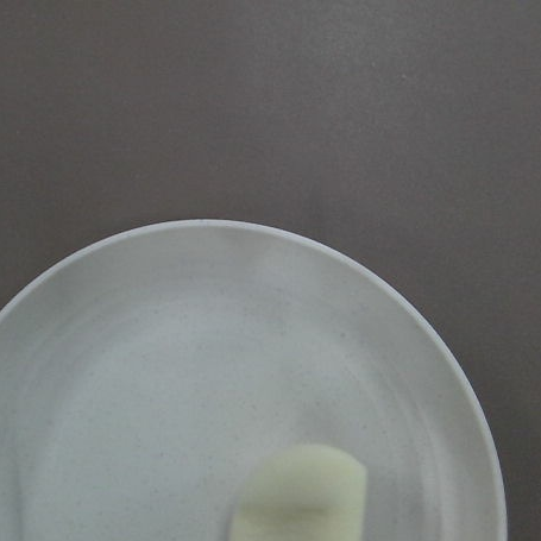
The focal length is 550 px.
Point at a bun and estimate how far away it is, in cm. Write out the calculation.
Pixel: (301, 514)
Edges: (234, 507), (365, 507)
Span in pixels = 365 − 234 = 131 px
Actual span ≈ 4.8 cm
Distance = focal length × actual span / span in pixels = 550 × 4.8 / 131 = 20.2 cm
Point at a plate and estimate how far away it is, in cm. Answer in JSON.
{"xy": [152, 357], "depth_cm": 21.9}
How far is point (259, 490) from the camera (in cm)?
20.6
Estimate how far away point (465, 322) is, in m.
0.219
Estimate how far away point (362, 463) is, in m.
0.205
